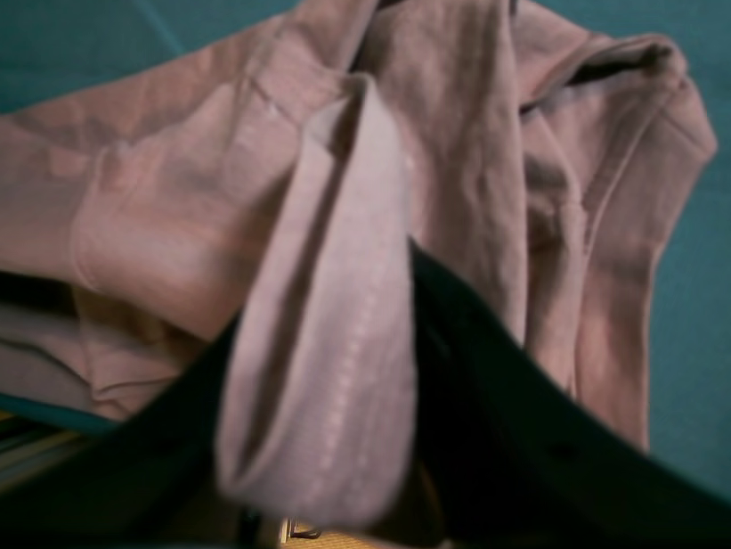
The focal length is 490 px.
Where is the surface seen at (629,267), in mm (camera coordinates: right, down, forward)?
(86, -2, 158)

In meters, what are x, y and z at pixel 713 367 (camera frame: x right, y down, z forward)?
(0.112, 0.030, 0.156)

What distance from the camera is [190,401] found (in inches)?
2.70

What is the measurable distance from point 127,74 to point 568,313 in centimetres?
20.0

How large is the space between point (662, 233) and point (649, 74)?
52 millimetres

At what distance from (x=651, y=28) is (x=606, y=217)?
6.5cm

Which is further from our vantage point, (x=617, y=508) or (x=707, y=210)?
(x=707, y=210)

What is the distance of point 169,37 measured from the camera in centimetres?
20.3

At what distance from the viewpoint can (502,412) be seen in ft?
0.210

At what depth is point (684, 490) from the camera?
0.167ft

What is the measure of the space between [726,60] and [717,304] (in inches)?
3.11

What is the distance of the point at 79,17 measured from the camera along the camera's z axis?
214 millimetres

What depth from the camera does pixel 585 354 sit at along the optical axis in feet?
0.532

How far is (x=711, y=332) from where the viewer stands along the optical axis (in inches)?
6.14

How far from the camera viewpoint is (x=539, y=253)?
163 millimetres

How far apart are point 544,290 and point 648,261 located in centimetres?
3.4

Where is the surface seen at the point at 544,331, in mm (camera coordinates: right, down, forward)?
(57, 18, 157)

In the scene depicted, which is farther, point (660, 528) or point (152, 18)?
point (152, 18)

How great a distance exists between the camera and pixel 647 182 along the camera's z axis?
0.157 metres

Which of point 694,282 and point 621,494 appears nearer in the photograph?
point 621,494

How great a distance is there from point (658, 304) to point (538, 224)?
47 millimetres
